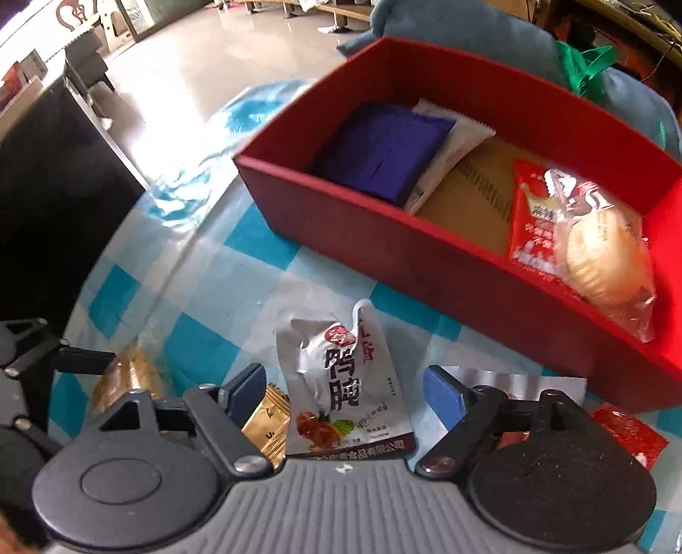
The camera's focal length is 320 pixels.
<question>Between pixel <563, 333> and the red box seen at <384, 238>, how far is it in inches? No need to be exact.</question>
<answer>4 inches</answer>
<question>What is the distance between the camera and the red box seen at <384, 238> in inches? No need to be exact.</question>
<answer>6 inches</answer>
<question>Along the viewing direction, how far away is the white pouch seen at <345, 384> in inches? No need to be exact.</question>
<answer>5 inches</answer>
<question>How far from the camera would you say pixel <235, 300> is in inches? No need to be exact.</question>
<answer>8 inches</answer>
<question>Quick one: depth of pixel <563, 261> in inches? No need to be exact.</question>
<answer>6 inches</answer>
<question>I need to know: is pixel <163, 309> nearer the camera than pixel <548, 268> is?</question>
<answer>Nope</answer>
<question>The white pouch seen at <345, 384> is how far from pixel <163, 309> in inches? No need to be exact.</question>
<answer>6 inches</answer>
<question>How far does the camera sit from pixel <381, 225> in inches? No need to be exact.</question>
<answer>5 inches</answer>
